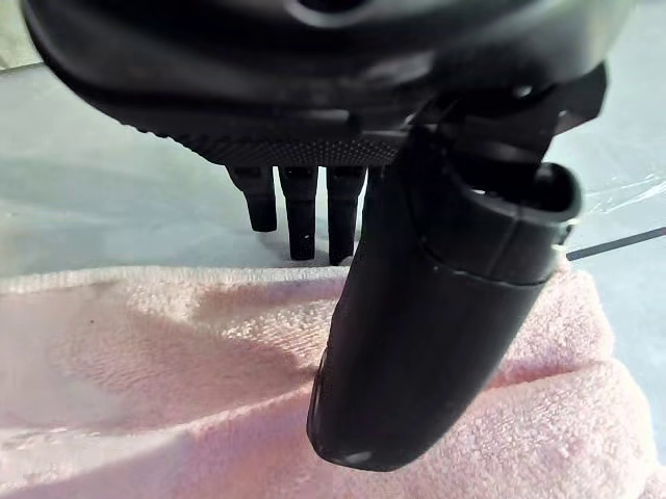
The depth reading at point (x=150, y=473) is 10.8 cm.
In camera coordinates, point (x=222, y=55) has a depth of 4.1 cm.
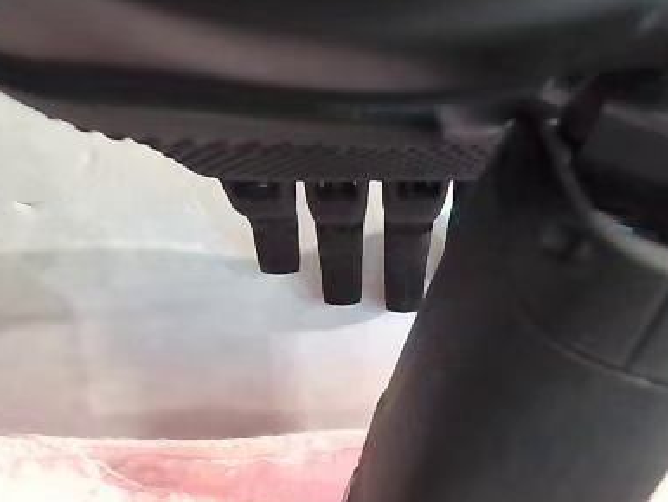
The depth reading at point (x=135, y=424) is 17.7 cm.
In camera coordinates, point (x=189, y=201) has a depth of 17.2 cm.
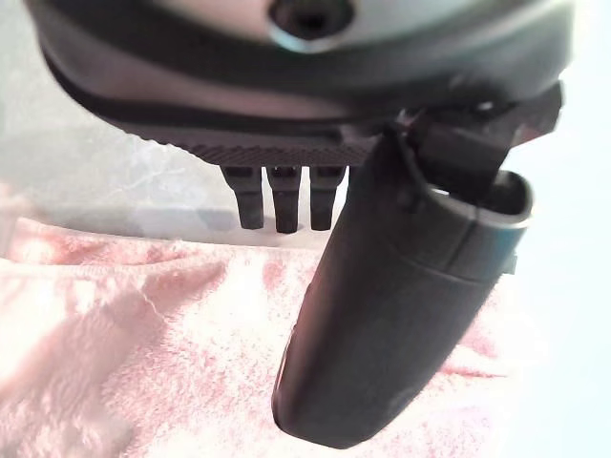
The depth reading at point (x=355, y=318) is 6.4 cm.
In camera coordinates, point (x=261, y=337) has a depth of 15.9 cm.
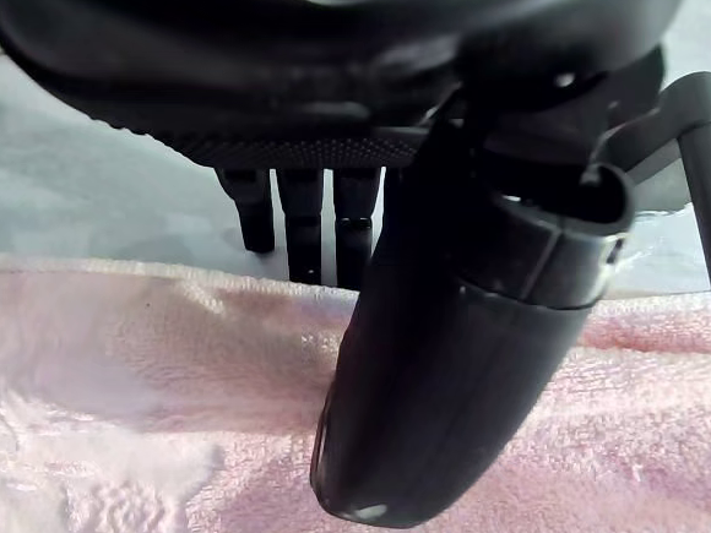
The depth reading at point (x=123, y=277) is 12.5 cm.
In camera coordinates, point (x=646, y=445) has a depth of 9.7 cm.
